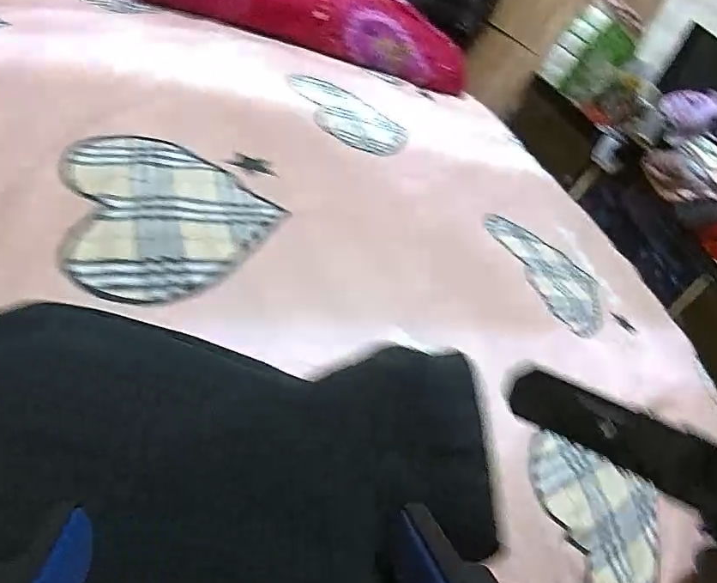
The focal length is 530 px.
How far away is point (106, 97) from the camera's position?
1.527 ft

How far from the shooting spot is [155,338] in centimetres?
20.2

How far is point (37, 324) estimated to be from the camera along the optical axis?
0.600ft

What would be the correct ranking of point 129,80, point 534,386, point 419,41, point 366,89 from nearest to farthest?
point 534,386, point 129,80, point 366,89, point 419,41

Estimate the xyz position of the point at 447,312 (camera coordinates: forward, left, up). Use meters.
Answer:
(0.467, -0.079, -0.017)

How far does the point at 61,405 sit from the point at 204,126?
1.337 feet

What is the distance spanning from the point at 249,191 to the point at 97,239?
16.3cm

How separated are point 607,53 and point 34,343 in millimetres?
2368

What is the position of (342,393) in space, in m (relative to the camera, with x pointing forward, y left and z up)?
(0.215, 0.006, -0.042)

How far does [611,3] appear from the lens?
6.014 feet

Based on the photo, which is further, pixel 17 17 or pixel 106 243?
pixel 17 17

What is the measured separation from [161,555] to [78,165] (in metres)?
0.335

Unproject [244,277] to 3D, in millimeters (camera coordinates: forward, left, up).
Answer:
(368, 80, 10)

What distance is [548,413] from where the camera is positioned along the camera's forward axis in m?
0.163

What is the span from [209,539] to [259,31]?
876 millimetres

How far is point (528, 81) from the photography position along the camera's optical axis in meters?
2.153

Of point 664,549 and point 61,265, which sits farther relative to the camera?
point 664,549

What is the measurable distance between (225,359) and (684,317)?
1.997 m

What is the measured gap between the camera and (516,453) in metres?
0.373

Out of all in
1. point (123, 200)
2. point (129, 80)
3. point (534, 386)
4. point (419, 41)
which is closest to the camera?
point (534, 386)

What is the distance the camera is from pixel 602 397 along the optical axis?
157mm

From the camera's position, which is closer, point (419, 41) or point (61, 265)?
point (61, 265)

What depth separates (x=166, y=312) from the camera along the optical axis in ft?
1.017
